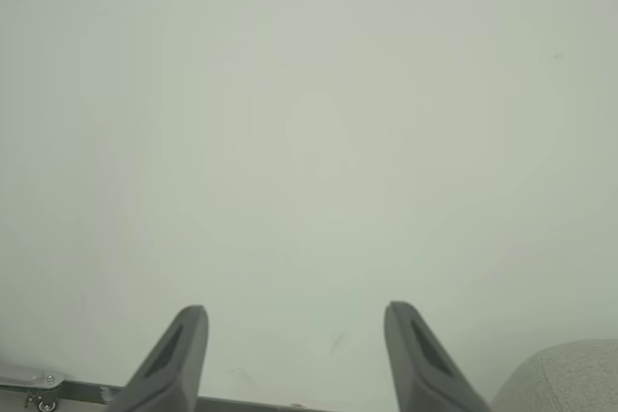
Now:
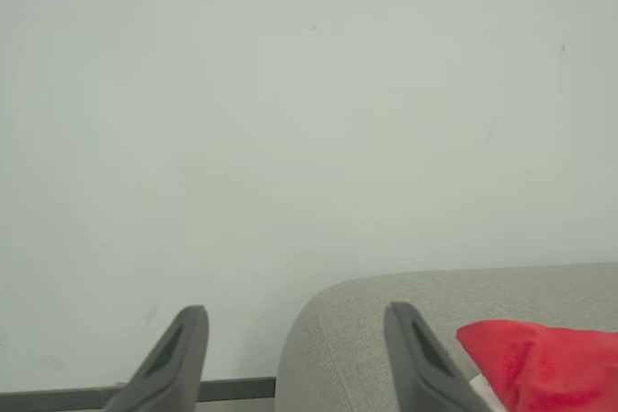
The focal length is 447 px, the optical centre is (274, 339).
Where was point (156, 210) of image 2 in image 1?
[363, 245]
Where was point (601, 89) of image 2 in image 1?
out of view
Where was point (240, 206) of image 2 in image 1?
[452, 245]
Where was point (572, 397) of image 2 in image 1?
out of view
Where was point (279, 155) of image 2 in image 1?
[505, 195]
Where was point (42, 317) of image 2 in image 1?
[241, 334]
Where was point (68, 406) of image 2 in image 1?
out of view
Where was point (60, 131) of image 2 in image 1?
[287, 168]
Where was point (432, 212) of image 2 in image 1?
out of view
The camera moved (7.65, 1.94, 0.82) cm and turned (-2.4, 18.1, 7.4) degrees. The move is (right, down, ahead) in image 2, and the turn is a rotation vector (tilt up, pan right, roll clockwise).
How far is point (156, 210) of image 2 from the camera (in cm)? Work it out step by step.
In image 1: (363, 245)
Lens distortion: small
Without the rotation = (363, 245) rotated by (2.4, -18.1, -7.4) degrees = (207, 224)
Parallax in x = 207 − 156 = 51 px
Pixels from centre = 207 − 274 = -67 px
Depth = (focal length × move right − pixels from centre × move ahead) ÷ parallax = (447 × 7.65 − (-67) × 0.82) ÷ 51 = (3419.55 − (-54.94)) ÷ 51 = 3474.49 ÷ 51 = 68.1 cm
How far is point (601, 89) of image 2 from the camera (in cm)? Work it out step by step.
In image 1: out of view, so can't triangulate
Estimated depth ≈ 61.4 cm
